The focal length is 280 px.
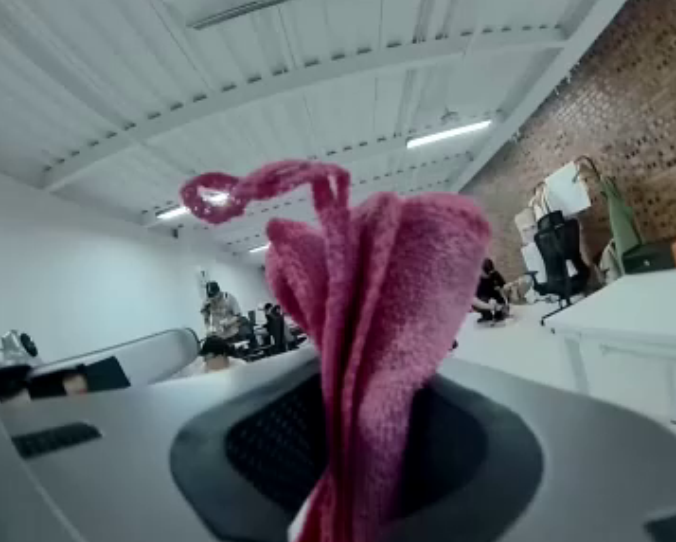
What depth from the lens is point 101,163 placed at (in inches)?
85.69

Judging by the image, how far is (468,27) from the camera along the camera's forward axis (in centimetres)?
174.8

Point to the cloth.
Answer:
(368, 347)

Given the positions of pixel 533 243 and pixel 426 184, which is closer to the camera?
pixel 533 243

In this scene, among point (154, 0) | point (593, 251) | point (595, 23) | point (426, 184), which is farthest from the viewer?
point (426, 184)

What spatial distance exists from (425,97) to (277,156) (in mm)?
1961

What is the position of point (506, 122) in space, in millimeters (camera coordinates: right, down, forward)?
(2445, -2055, 3301)

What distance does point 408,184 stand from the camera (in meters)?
5.88

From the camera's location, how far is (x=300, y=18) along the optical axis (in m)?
1.46

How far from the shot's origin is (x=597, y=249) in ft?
8.34

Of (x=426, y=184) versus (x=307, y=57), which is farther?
(x=426, y=184)

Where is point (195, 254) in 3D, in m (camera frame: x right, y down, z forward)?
(-2.674, -0.226, 5.148)

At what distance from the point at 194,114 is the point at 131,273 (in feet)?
8.27

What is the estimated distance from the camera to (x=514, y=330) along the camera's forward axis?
3.05 metres

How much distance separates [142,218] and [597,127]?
231.16 inches

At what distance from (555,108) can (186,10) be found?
3637 millimetres

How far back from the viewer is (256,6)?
1.09m

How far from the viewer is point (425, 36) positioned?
1.82 meters
